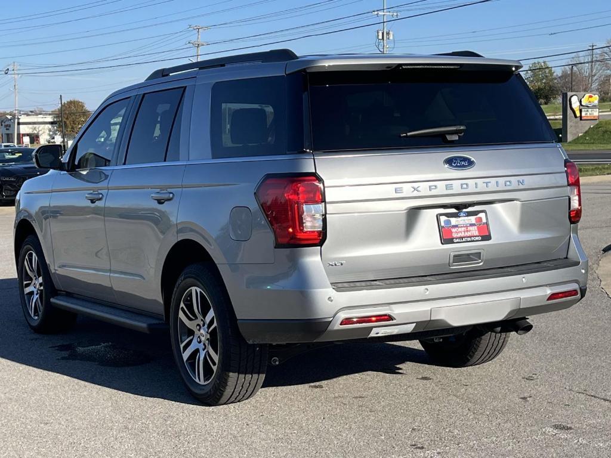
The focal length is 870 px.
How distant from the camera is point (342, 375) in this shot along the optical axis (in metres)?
6.00

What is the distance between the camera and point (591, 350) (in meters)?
6.49

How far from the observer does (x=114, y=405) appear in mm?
5375

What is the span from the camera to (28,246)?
779 centimetres

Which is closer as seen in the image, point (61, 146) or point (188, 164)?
point (188, 164)

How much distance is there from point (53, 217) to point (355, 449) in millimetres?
3766

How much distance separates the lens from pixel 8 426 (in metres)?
4.99

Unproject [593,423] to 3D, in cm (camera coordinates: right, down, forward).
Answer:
(159, 108, 479)

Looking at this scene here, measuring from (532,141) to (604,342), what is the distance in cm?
231

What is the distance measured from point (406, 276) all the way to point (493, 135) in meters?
1.07

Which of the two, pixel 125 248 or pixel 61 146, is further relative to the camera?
pixel 61 146

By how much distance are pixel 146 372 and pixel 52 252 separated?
5.50ft

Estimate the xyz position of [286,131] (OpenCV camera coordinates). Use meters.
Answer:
(-0.11, -0.53, 4.74)

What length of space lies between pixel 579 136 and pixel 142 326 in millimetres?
62115

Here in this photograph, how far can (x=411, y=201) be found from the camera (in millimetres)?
4688

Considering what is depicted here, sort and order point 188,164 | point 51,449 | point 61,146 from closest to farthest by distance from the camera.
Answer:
point 51,449 → point 188,164 → point 61,146

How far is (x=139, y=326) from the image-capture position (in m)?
5.84

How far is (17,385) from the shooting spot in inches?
232

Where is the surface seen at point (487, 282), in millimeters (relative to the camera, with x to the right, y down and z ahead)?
(1017, 299, 4859)

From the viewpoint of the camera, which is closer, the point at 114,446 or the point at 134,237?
the point at 114,446

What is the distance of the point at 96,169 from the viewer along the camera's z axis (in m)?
6.59

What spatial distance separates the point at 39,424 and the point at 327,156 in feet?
7.49

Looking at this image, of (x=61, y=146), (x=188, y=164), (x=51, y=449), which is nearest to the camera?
(x=51, y=449)
